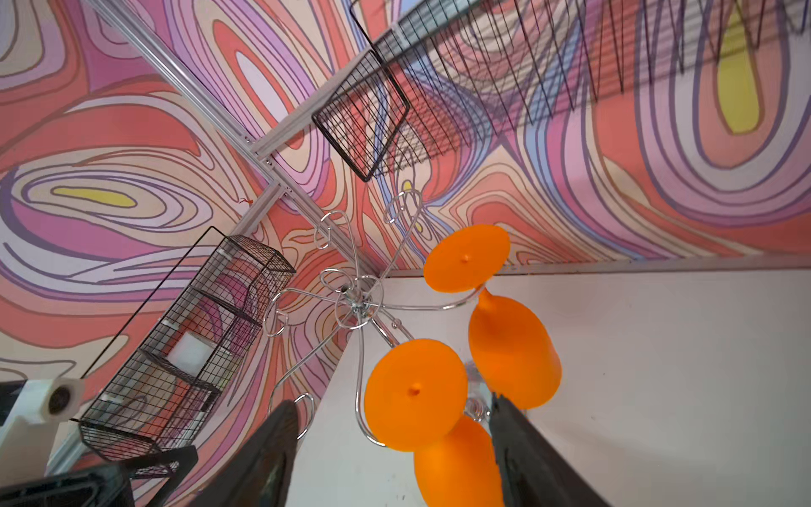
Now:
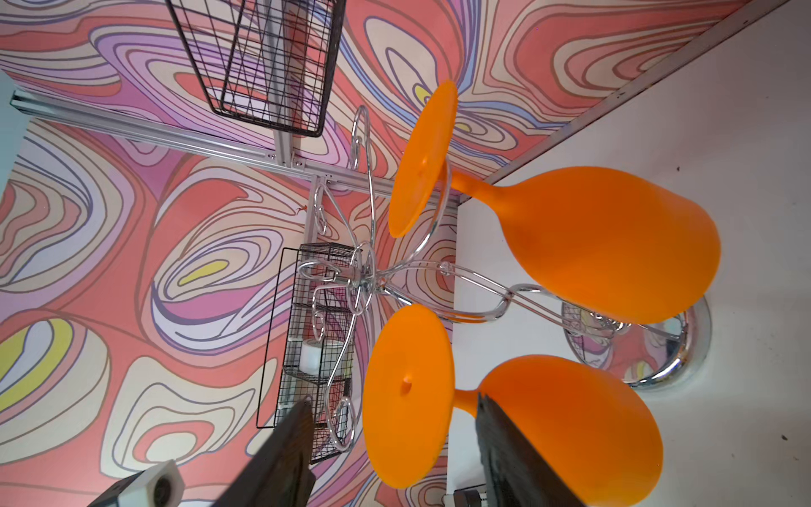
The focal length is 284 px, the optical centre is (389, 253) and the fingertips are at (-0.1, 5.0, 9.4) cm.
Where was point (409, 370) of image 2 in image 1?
[419, 381]
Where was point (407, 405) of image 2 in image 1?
[416, 402]
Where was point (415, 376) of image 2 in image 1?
[424, 386]
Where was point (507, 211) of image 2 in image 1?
[490, 309]
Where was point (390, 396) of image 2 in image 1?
[397, 394]
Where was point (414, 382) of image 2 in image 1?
[423, 389]
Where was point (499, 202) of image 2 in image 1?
[488, 301]
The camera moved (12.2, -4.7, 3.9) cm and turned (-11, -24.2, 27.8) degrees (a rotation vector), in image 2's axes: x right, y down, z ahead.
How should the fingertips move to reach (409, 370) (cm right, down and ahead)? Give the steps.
Match in image 1: (419, 381)
Lens distortion: small
With the camera's turn undone = (419, 381) rotated by (11, 24.2, -27.8) degrees = (598, 276)
Shift in x = 598 - 409 = 189 px
Pixels from centre = 598 - 389 = 209 px
Depth = (focal length * move right - pixels from centre * move ahead) / shift = (284 * 12.2 - 209 * 3.9) / 189 = (3464.8 - 815.1) / 189 = 2649.7 / 189 = 14.0 cm
Right of the camera ≈ 1.0 cm
Down from the camera ≈ 5.4 cm
Offset = (right, down, depth) - fingertips = (1.0, 5.4, 14.0) - (-0.1, 5.0, 9.4) = (1.1, 0.4, 4.6) cm
Between the fingers? no
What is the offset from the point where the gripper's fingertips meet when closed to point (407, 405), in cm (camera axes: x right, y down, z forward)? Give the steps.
Match in image 1: (416, 402)
Lens distortion: small
With the camera's turn undone = (416, 402) rotated by (11, 24.2, -27.8) degrees = (604, 297)
Shift in x = 604 - 407 = 197 px
Pixels from centre = 604 - 389 = 215 px
Depth = (focal length * move right - pixels from centre * move ahead) / shift = (284 * 12.2 - 215 * 3.9) / 197 = (3464.8 - 838.5) / 197 = 2626.3 / 197 = 13.3 cm
Right of the camera ≈ 0.9 cm
Down from the camera ≈ 6.7 cm
Offset = (right, down, depth) - fingertips = (0.9, 6.7, 13.3) - (-0.1, 5.0, 9.4) = (1.0, 1.7, 3.9) cm
Between the fingers? no
